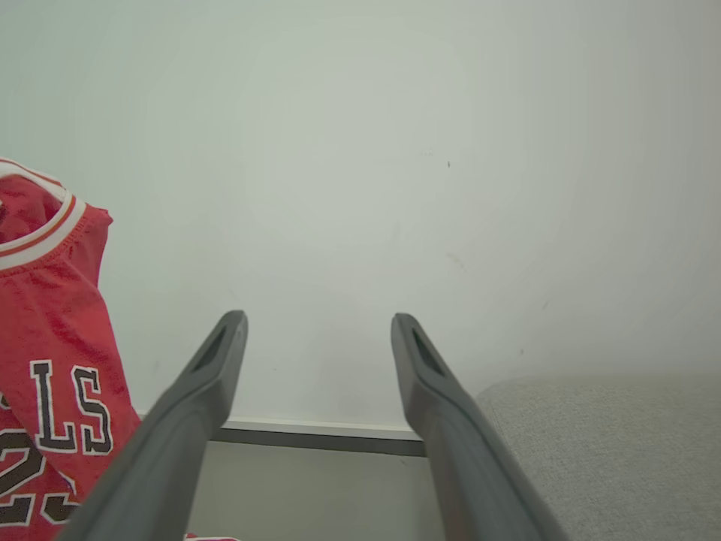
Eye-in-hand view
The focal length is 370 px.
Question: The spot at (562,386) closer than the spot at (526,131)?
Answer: Yes

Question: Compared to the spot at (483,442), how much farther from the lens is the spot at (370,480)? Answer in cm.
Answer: 65.4 cm

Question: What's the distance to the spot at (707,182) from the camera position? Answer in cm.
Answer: 62.0 cm

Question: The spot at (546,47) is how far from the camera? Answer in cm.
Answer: 58.9 cm

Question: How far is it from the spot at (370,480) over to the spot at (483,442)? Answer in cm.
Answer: 76.7 cm

